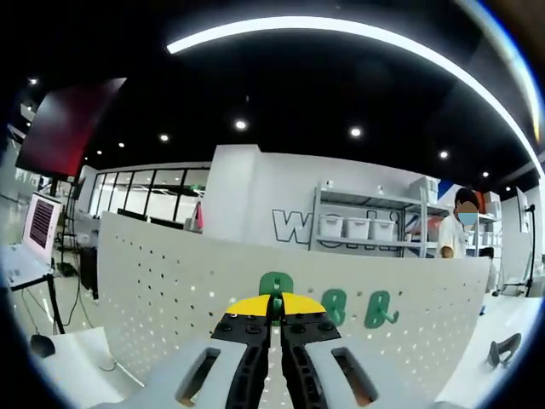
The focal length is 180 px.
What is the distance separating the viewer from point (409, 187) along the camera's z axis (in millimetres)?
2388

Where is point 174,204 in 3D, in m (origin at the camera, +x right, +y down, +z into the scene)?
(-2.183, -0.151, 3.493)

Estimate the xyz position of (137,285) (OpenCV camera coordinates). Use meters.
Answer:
(-0.205, 0.112, 0.193)

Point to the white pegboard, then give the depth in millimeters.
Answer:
[162, 281], 187 millimeters

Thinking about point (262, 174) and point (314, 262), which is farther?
point (262, 174)

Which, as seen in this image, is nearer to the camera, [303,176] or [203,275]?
[203,275]

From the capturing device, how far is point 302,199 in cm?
266.2

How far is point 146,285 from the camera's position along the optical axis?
0.190m

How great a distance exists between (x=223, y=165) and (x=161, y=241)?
2.703 metres

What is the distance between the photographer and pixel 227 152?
2.753 m

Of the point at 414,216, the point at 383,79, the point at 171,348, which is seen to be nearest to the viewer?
the point at 171,348

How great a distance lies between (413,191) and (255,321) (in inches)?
122.28

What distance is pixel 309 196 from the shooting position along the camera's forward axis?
266.0 cm

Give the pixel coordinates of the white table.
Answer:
(60, 375)

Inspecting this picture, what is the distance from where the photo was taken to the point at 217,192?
8.595ft

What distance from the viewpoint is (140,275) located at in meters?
0.194

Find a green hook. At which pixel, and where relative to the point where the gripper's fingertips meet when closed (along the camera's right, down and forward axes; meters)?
(275, 286), offset (-0.011, 0.000, -0.003)

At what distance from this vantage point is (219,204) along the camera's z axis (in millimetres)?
2576

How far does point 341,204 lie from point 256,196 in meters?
1.285

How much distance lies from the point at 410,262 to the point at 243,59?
7.862ft
